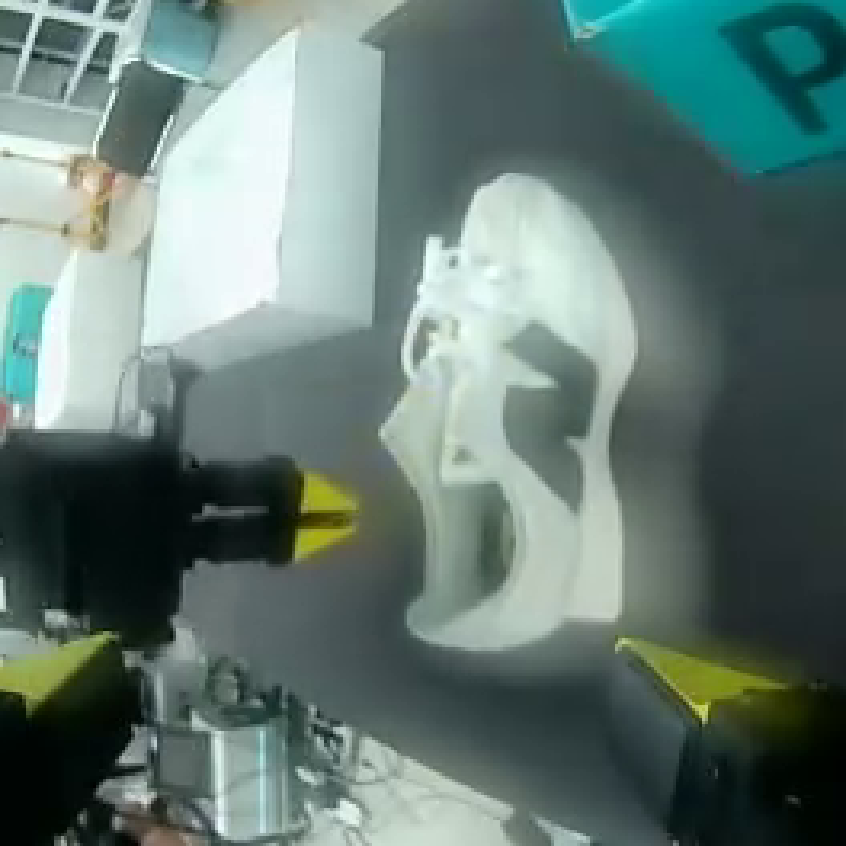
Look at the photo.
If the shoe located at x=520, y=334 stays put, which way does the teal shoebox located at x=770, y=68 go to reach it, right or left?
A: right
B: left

B

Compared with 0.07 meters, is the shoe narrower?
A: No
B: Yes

A

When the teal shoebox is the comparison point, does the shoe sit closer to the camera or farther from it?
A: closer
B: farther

B

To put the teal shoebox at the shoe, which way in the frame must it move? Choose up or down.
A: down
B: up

A

